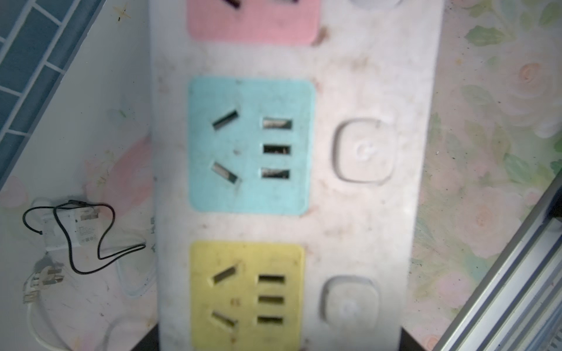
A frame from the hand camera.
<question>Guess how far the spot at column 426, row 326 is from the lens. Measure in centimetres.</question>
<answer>29.2 centimetres</answer>
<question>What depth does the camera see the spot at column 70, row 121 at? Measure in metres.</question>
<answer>0.326 metres</answer>
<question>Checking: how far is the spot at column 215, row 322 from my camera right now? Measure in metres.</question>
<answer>0.059 metres</answer>
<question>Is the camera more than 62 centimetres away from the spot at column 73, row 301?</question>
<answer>no</answer>
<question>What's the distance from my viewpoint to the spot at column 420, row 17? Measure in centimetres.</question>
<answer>5.0 centimetres</answer>
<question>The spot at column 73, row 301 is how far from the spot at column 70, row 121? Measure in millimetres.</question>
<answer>281 millimetres</answer>
